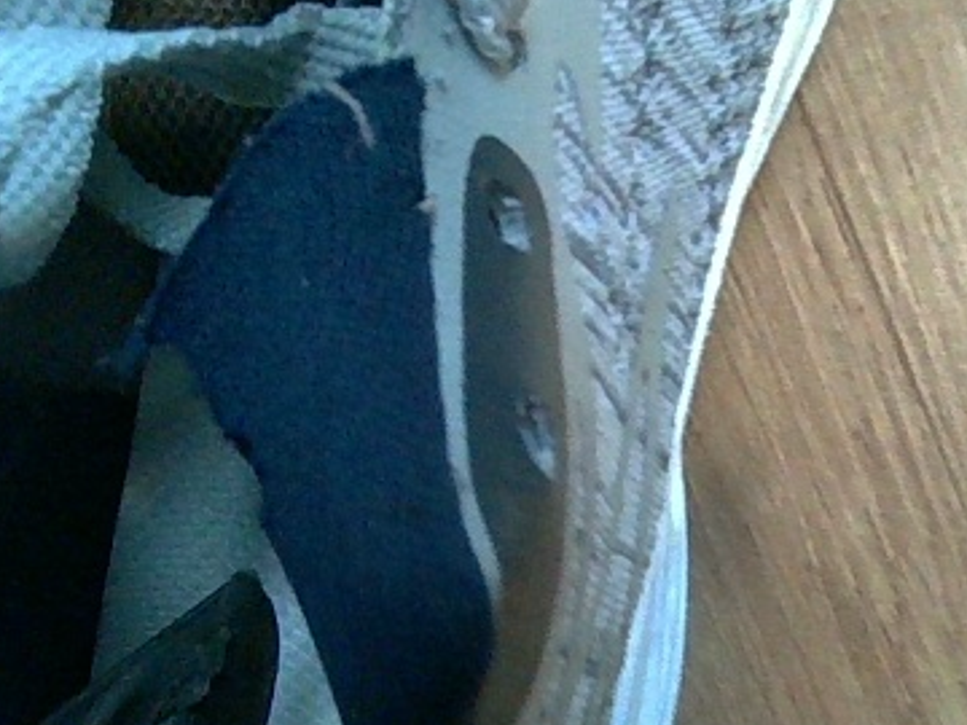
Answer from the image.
- Is the robot's tool lined up with the floor shoe at (662, 81), allowing 3cm of error?
= No.
